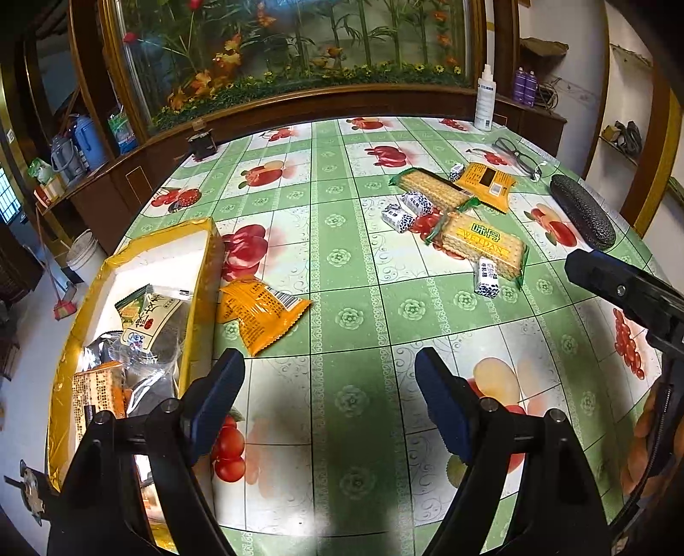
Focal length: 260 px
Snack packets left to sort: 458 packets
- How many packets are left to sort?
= There are 458 packets left to sort.
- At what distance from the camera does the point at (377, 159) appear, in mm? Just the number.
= 387
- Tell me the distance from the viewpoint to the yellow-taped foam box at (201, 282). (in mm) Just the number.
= 197
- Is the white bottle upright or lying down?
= The white bottle is standing upright.
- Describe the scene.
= A table with a green and white fruit-print cloth holds scattered packaged snacks, a pair of glasses and a white bottle. A white box with yellow edges on the left has more packets inside. Behind the table is a wood-framed glass panel showing plants and flowers, and dark gripper jaws are in the foreground.
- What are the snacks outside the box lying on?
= A fruit-patterned tablecloth
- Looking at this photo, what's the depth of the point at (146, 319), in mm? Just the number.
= 174
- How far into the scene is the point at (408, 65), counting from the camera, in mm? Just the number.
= 939
